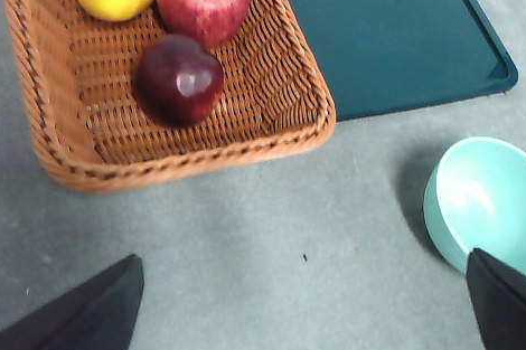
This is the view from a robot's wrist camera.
**How far forward of the tool tip is the brown woven wicker basket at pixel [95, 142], along the tool axis?
(A) 22.6 centimeters
(B) 42.9 centimeters**
A

**Compute the lateral displacement of the brown woven wicker basket from the center of the fingertips.
(A) 14.8 centimeters to the left
(B) 14.8 centimeters to the right**
A

